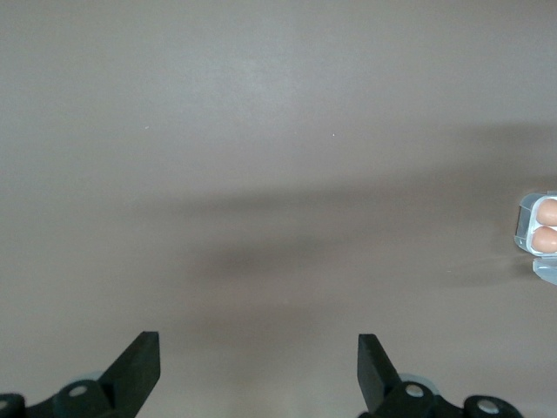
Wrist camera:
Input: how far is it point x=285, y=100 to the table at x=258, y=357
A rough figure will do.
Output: 43 centimetres
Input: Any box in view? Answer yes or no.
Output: yes
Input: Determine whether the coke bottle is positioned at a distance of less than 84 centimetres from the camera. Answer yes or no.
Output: coke bottle not found
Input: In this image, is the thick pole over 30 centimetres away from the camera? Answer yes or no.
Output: can't see any thick pole
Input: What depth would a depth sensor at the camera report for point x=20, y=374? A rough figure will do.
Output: 57 centimetres
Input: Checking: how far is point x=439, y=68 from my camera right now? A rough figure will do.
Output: 50 centimetres
